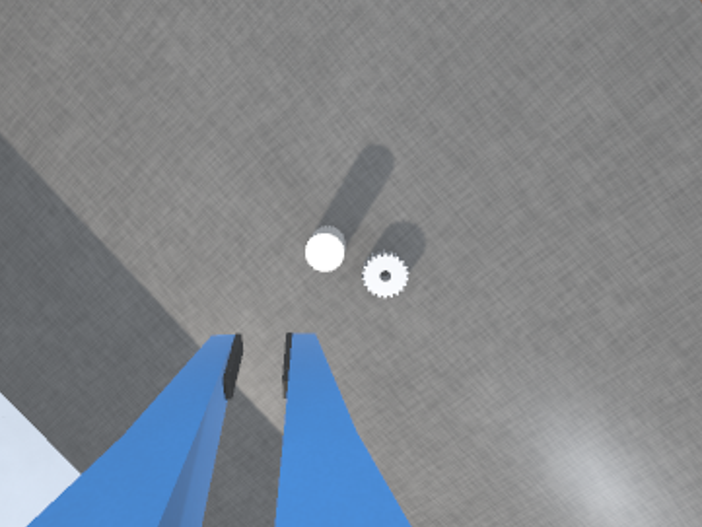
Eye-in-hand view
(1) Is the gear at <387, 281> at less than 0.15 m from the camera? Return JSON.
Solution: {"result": false}
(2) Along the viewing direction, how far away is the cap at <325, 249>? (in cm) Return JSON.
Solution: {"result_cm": 21.7}
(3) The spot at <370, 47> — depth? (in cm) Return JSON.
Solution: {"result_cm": 21.4}
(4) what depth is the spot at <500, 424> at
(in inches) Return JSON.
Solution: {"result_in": 10.9}
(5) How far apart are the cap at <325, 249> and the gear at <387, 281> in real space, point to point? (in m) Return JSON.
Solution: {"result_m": 0.047}
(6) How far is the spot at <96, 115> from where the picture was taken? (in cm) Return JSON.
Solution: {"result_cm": 22.3}
